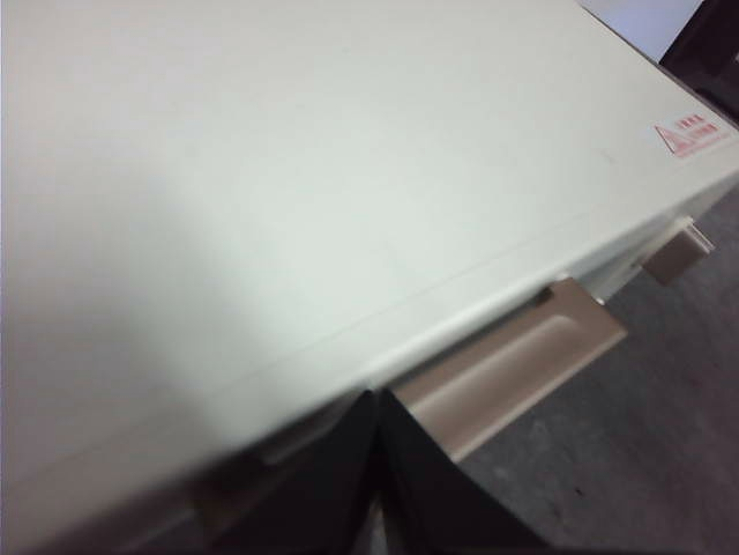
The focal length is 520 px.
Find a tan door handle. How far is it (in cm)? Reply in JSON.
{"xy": [473, 390], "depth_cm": 14.2}
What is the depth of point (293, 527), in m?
0.07
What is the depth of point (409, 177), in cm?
16.8
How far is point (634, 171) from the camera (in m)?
0.20
